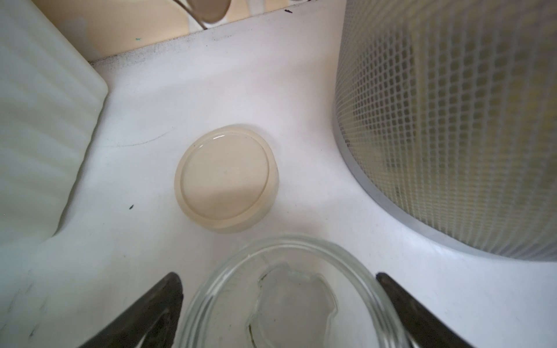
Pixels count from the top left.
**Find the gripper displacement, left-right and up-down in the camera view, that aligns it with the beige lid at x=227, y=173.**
Left by 4.3 cm, then up by 1.3 cm.

